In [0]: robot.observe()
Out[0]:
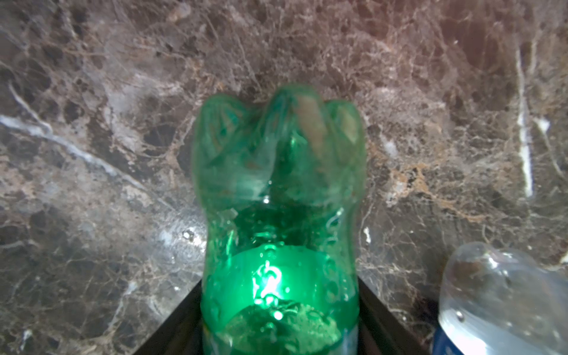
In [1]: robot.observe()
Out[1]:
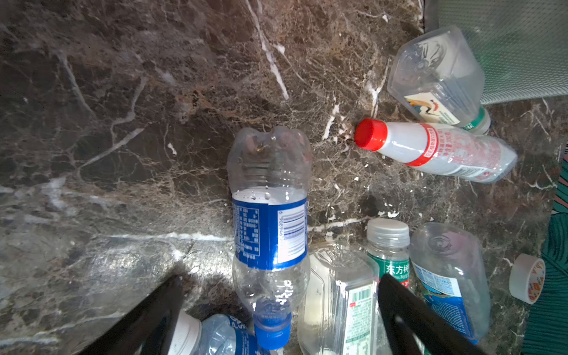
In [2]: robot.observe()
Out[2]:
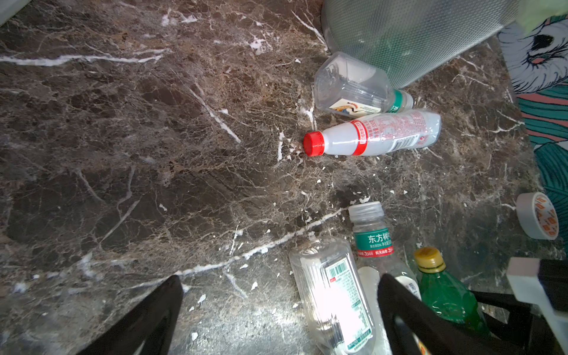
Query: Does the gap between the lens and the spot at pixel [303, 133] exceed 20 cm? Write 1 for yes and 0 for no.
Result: 1
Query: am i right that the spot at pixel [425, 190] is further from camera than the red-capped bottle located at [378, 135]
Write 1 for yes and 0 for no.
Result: 1
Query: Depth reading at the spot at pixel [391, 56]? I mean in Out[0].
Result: That's 10.9 cm.
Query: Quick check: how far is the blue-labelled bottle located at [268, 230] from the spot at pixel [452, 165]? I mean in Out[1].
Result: They're about 22.3 cm apart.
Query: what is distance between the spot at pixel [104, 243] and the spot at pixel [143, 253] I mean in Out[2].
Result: Just about 3.4 cm.
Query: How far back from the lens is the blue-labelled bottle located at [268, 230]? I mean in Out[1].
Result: It's roughly 13.0 cm from the lens.
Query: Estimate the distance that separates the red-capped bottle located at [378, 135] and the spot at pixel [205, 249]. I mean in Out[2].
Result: roughly 24.7 cm
